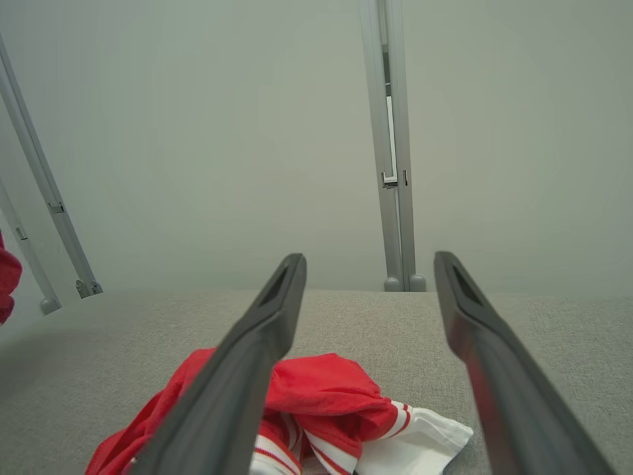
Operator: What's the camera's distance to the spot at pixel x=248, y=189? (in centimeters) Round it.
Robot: About 75 centimeters.
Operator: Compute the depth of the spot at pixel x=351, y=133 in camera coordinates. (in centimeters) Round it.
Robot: It's 64 centimeters away.
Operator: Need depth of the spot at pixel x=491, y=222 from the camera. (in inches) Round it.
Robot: Somewhere near 24 inches.
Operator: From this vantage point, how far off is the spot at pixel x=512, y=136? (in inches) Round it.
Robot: 22 inches.
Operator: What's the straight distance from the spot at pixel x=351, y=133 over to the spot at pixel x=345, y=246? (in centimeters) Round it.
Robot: About 25 centimeters apart.
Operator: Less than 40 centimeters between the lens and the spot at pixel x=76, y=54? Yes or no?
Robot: No
